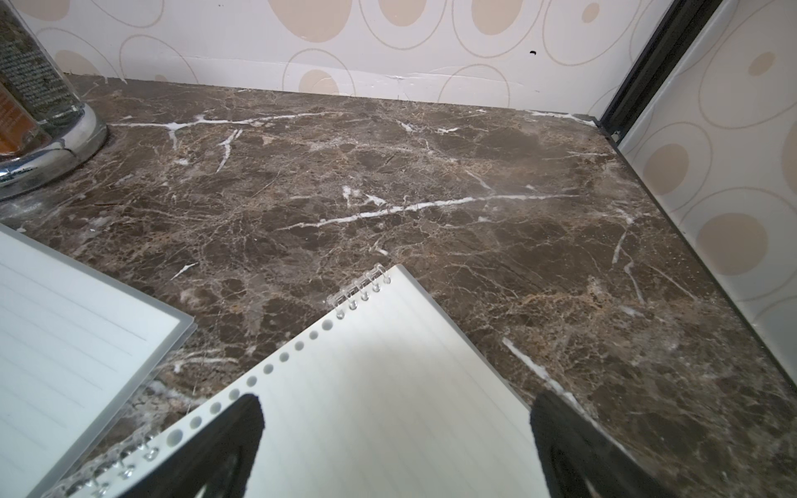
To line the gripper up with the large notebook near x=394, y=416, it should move 0.002 m to the left and 0.054 m down.
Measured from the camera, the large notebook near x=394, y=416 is 0.149 m away.
